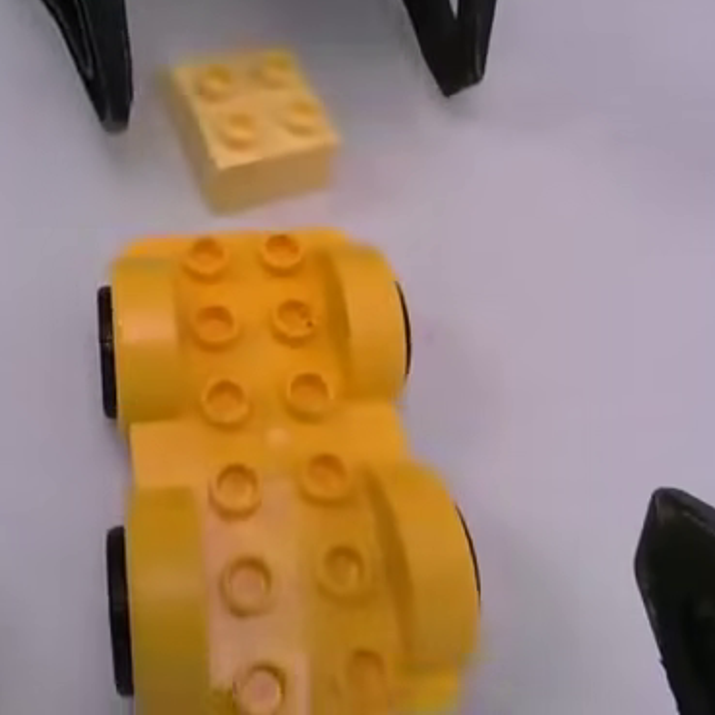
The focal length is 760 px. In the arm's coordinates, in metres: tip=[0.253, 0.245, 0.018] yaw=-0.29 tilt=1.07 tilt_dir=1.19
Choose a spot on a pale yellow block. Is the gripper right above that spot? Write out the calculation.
Pale yellow block: at (256, 132)
Where the gripper would land: (242, 593)
Error right in the picture ≈ 0.003 m
Error up in the picture ≈ 0.102 m
Picture right, in the arm's axes = (cos(yaw), sin(yaw)) = (cos(-0.29), sin(-0.29)) = (0.958, -0.286)
Picture up, in the arm's axes = (-sin(yaw), cos(yaw)) = (0.286, 0.958)
Move = error right × picture right + error up × picture up = 0.003 × (0.958, -0.286) + 0.102 × (0.286, 0.958) = (0.032, 0.097) m
New position = tip + move = (0.253, 0.245) + (0.032, 0.097) = (0.285, 0.342) m
Length of the move = √(0.032² + 0.097²) = 0.102 m
Lined up (within 0.02 m)? 0.102 ≥ 0.02, so no
